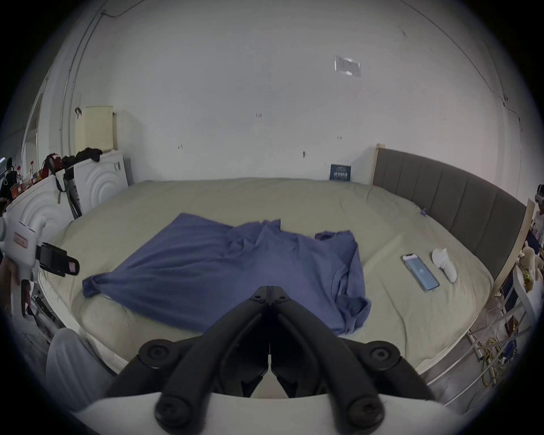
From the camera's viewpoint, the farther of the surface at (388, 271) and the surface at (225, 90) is the surface at (225, 90).
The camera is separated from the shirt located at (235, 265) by 13.7 inches.
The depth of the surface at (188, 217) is 21.2 inches.
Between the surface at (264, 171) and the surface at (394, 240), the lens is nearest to the surface at (394, 240).
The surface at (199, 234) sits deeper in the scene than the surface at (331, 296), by 7.2 inches.
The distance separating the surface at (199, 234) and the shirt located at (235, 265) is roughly 7.2 inches.
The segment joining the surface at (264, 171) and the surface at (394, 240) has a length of 38.6 inches.
